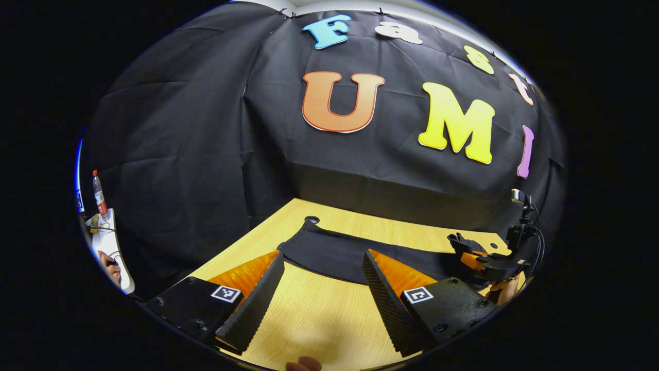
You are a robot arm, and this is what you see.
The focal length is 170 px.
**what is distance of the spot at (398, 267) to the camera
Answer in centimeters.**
10.6 cm

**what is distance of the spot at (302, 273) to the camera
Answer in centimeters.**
32.1 cm

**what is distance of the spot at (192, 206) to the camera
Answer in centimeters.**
54.7 cm

